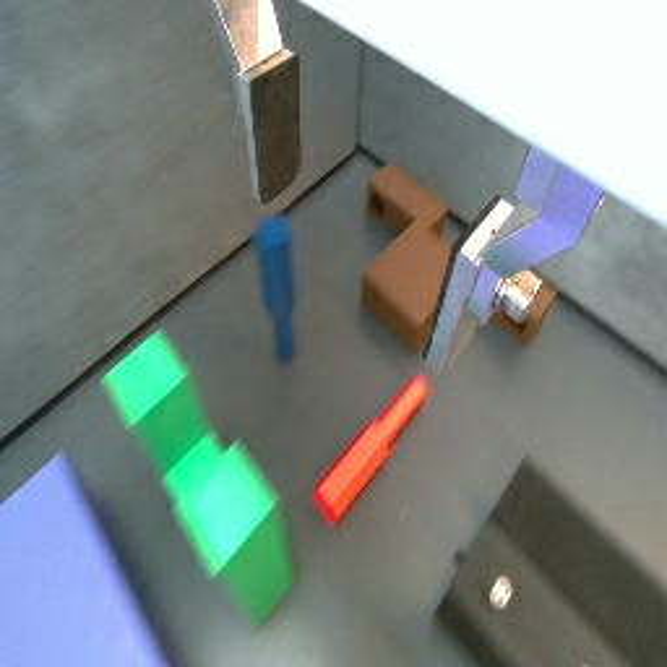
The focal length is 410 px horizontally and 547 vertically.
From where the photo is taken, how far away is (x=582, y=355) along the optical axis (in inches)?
12.99

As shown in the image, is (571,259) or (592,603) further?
(571,259)

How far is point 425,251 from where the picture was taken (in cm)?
34.4

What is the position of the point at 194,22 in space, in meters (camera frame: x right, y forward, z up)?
(-0.114, 0.351, 0.205)

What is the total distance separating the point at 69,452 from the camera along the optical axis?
0.296m

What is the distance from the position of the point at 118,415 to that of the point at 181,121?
0.632 ft

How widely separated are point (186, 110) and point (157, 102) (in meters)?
0.024

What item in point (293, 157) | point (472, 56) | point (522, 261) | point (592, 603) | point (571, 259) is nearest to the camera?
point (472, 56)

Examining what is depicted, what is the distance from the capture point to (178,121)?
35.0cm

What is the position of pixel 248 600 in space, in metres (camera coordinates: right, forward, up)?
(-0.039, 0.206, -0.101)

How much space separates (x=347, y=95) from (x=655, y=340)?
0.329 meters

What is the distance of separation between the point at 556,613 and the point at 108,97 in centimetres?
41.3

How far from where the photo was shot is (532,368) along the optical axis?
32.5 cm

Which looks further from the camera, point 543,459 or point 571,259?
point 571,259

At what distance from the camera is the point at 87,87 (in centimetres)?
31.1

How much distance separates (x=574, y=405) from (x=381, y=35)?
30.2 cm

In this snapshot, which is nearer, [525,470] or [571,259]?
[525,470]

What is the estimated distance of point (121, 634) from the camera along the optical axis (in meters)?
0.193

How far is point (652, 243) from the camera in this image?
31.7 cm

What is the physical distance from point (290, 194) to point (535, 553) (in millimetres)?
312

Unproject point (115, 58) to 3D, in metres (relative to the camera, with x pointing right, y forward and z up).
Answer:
(-0.166, 0.320, 0.165)

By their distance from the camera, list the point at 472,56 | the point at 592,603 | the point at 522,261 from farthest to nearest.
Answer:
the point at 592,603 → the point at 522,261 → the point at 472,56

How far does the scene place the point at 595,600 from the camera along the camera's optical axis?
0.231m
